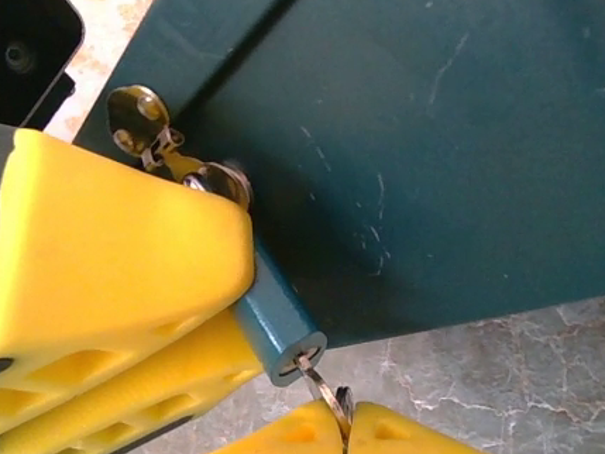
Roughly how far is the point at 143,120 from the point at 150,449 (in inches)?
13.58

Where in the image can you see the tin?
(498,103)

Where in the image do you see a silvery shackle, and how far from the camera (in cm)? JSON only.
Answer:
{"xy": [223, 181], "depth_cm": 10.0}

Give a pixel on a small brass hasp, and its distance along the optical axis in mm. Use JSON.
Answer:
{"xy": [141, 117], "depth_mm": 106}

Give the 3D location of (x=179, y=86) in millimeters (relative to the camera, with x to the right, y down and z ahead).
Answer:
(-21, -25, 99)

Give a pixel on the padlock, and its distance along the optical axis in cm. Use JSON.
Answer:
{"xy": [279, 332], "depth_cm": 8.8}

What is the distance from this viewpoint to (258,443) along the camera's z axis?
7.8cm

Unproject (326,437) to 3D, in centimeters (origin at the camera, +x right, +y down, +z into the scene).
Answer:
(0.3, 3.0, 7.9)

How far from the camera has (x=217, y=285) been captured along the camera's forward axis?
87 mm

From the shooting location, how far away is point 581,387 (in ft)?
0.46

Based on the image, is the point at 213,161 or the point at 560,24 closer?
the point at 560,24

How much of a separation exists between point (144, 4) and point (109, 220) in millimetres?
648

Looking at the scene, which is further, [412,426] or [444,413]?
[444,413]

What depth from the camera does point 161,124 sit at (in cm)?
10.6

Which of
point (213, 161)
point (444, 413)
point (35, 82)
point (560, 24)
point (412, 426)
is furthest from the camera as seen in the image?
point (444, 413)

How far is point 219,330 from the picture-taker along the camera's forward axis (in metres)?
0.10

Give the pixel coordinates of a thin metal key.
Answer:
(326, 392)

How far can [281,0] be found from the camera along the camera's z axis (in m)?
0.08

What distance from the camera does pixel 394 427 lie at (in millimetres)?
81

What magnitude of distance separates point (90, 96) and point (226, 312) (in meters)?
0.62

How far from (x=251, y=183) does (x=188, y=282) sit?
0.082 feet

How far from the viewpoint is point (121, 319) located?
7.9 centimetres
